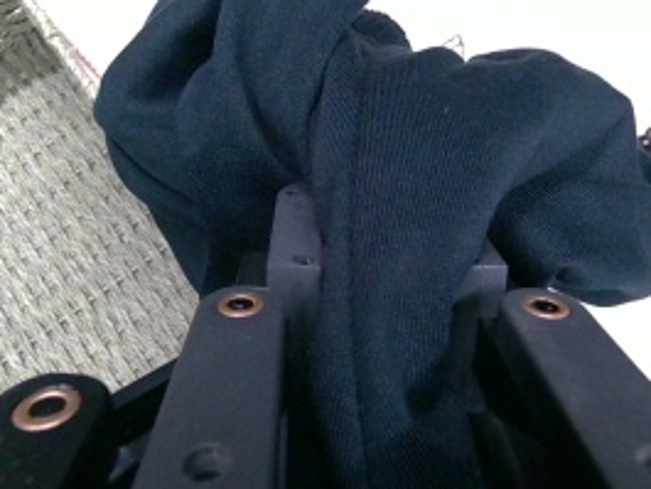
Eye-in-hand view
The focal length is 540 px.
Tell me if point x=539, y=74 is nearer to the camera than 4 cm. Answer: no
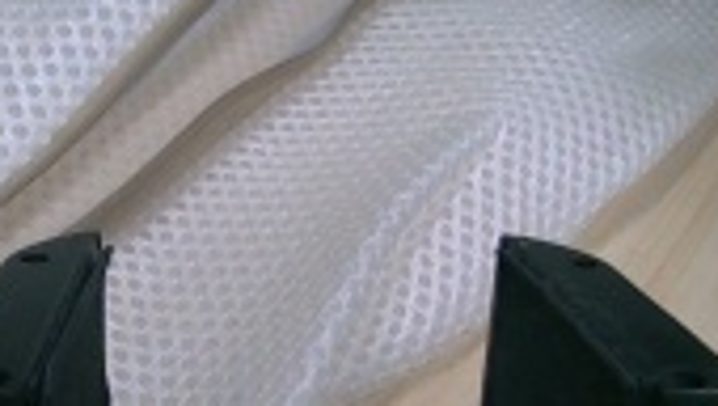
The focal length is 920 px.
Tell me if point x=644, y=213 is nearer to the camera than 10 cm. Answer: no
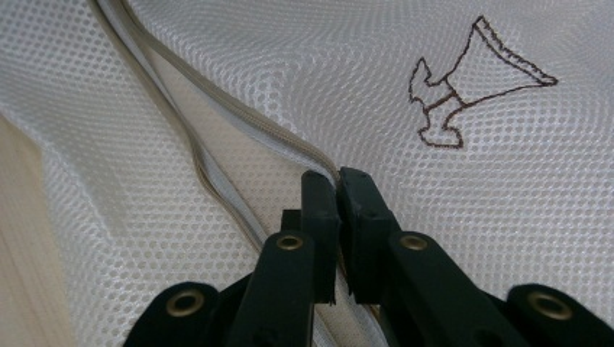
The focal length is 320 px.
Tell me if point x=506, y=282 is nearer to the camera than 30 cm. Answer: yes
